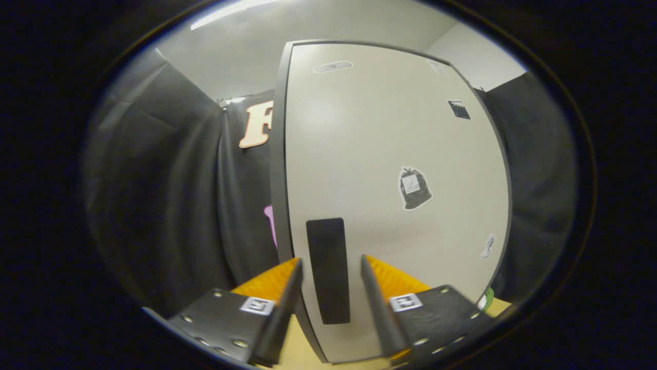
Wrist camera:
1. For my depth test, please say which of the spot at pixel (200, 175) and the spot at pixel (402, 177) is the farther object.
the spot at pixel (200, 175)
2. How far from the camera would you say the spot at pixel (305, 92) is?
17.4 cm
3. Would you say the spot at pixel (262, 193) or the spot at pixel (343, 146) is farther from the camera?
the spot at pixel (262, 193)
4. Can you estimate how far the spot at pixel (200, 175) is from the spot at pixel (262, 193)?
34.8 cm
